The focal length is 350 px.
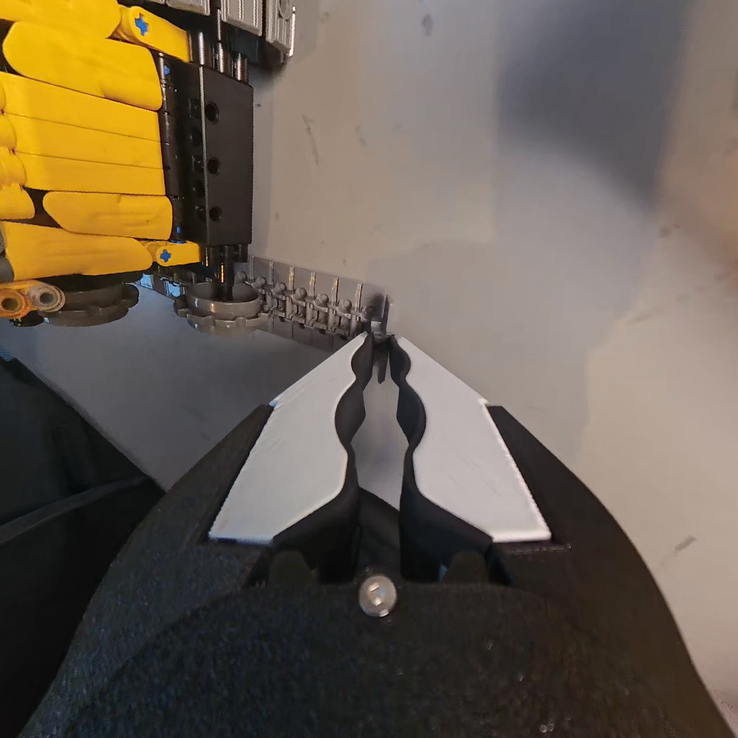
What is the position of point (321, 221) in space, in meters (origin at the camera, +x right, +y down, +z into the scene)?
(-0.020, -0.065, 0.155)

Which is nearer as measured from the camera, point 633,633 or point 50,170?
point 633,633

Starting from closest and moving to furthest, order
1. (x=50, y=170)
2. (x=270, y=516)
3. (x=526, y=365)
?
(x=270, y=516), (x=50, y=170), (x=526, y=365)

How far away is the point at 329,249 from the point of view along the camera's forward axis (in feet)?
0.523

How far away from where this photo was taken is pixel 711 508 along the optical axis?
13.3 centimetres

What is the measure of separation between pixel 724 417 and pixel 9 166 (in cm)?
22.9

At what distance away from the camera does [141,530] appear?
0.066 meters

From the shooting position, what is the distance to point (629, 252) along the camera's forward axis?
0.113 meters

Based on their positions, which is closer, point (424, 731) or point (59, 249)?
point (424, 731)

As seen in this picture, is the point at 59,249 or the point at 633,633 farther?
the point at 59,249

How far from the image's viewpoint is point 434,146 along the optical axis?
0.126 meters

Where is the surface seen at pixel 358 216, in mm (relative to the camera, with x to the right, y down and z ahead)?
(-4, -65, 148)

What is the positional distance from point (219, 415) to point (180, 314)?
0.109 metres

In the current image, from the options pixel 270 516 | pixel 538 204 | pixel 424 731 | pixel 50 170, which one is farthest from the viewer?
pixel 538 204

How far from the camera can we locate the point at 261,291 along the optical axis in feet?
0.575

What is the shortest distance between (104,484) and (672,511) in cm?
39.1

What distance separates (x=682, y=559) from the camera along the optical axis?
5.71 inches

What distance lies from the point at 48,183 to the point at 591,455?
20.6cm

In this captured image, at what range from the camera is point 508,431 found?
8.6 centimetres

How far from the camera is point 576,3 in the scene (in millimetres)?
97

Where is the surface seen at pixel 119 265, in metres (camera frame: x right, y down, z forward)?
(-0.083, -0.035, 0.119)

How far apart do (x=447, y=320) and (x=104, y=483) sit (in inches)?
12.82

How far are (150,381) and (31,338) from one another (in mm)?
138
